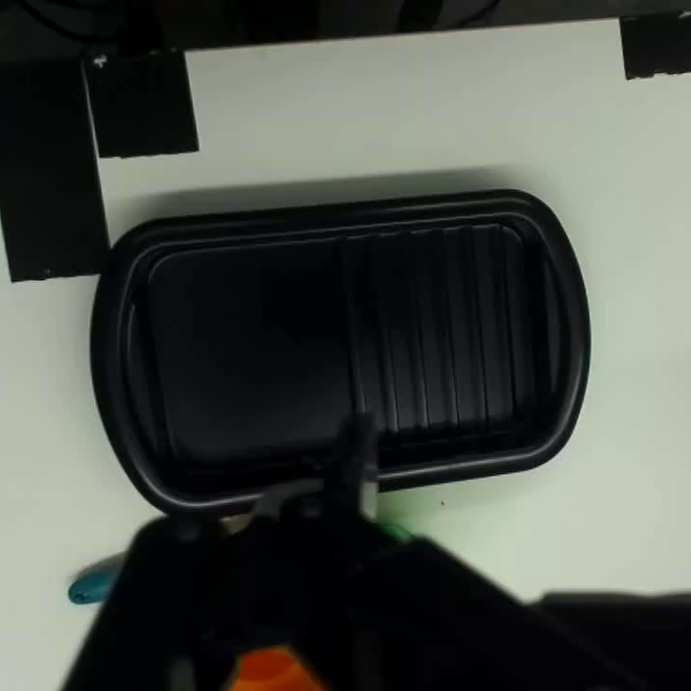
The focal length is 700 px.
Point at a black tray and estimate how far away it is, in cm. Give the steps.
Position in the image: (252, 346)
Edge pixels: (91, 375), (589, 333)
Size in pixels = √((589 − 91)² + (375 − 333)²) = 500 px
Actual size ≈ 26.3 cm
Distance = focal length × actual size / size in pixels = 700 × 26.3 / 500 = 36.8 cm
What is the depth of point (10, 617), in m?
0.377
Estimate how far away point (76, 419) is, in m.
0.371
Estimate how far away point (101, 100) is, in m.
0.354
